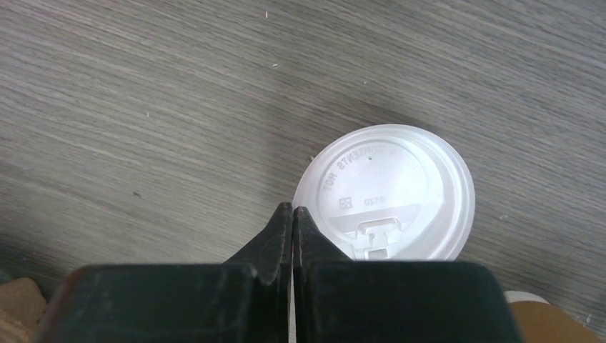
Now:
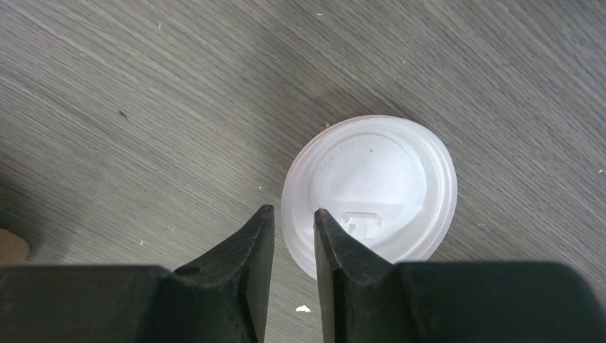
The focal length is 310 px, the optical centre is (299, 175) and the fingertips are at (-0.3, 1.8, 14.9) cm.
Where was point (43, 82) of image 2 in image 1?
[72, 184]
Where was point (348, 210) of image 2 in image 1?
[362, 221]
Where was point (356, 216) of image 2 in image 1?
[373, 225]
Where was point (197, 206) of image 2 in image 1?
[217, 259]
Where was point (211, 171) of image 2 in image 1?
[221, 226]
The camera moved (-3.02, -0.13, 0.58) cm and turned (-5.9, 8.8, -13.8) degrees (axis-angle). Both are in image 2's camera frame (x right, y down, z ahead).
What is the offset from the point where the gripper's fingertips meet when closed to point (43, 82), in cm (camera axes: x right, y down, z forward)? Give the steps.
Match in image 1: (72, 184)
Lens distortion: small
Without the rotation = (72, 184) rotated by (5.9, -8.8, 13.8) degrees = (-5, 82)
Shift in x = -5 - 43 = -48 px
Pixels from centre = -5 - 299 = -304 px
Depth = (focal length * move right - pixels from centre * move ahead) / shift = (310 * (-3.02) - (-304) * 0.58) / (-48) = (-936.2 - (-176.32)) / (-48) = -759.88 / (-48) = 15.8 cm
Right of the camera ≈ -13.2 cm
Down from the camera ≈ -4.8 cm
Offset = (right, down, depth) - fingertips = (-13.2, -4.8, 15.8) - (-0.3, 1.8, 14.9) = (-12.9, -6.6, 0.9) cm
Is that point where the fingertips would close? no
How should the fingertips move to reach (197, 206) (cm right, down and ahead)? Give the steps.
Match in image 1: (217, 259)
Lens distortion: small
Without the rotation = (217, 259) rotated by (5.9, -8.8, 13.8) degrees = (151, 201)
Shift in x = 151 - 197 = -46 px
Pixels from centre = 151 - 299 = -148 px
Depth = (focal length * move right - pixels from centre * move ahead) / shift = (310 * (-3.02) - (-148) * 0.58) / (-46) = (-936.2 - (-85.84)) / (-46) = -850.36 / (-46) = 18.5 cm
Right of the camera = (x - centre x) * depth / focal length = (197 - 299) * 18.5 / 310 = -6.1 cm
Down from the camera = (y - centre y) * depth / focal length = (206 - 175) * 18.5 / 310 = 1.9 cm
Offset = (right, down, depth) - fingertips = (-6.1, 1.9, 18.5) - (-0.3, 1.8, 14.9) = (-5.8, 0.1, 3.6) cm
Is that point where the fingertips would close? no
